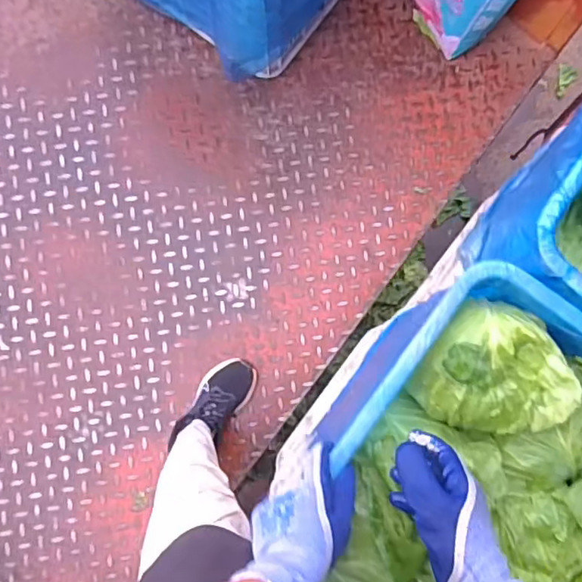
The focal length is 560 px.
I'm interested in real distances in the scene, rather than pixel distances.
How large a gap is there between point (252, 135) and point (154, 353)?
20.69 inches

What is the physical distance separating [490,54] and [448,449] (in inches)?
44.34

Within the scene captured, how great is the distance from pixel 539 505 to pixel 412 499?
24.4cm

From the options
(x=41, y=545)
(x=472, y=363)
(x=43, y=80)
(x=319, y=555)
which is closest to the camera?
(x=319, y=555)

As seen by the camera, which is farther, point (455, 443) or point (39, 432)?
point (39, 432)

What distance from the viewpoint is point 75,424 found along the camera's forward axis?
1.213 meters

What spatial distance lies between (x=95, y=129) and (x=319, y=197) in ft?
1.620

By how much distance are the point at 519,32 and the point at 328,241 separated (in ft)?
2.122

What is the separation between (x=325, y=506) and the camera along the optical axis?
486 mm

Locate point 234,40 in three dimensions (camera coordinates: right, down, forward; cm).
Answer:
(-9.9, -47.7, 117.7)

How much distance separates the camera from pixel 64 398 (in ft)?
4.007

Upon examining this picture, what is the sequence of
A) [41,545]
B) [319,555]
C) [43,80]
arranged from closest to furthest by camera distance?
[319,555] → [41,545] → [43,80]

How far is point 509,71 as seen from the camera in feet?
4.300

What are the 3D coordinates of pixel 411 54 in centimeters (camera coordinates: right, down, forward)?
(28.3, -52.6, 131.5)

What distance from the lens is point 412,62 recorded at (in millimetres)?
1314

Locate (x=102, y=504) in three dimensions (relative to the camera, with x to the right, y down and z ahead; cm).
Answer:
(-39.1, 45.6, 118.3)

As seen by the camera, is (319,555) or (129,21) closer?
(319,555)

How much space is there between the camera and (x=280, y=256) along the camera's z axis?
1267mm

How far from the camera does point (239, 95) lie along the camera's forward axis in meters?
1.311

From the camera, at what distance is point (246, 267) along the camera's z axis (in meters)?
1.262

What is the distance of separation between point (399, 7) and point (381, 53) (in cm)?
11.3

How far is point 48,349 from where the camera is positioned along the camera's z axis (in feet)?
4.068
